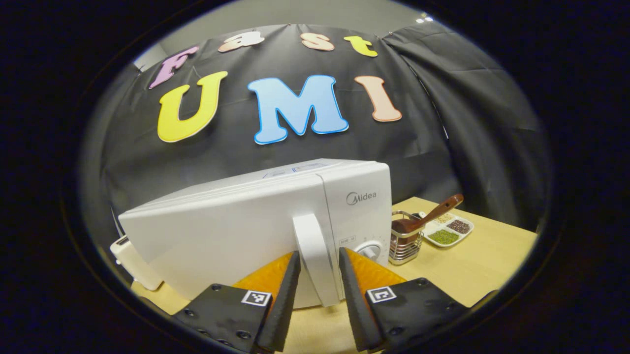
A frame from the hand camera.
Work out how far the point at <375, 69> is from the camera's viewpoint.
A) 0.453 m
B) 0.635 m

B

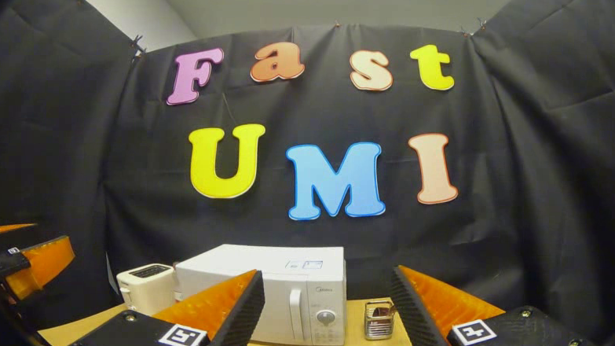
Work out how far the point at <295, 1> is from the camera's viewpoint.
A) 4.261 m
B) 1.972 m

B

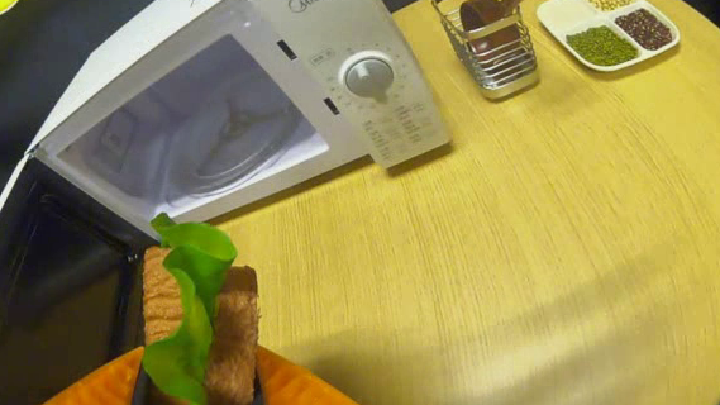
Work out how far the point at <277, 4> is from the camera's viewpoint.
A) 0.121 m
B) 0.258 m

B

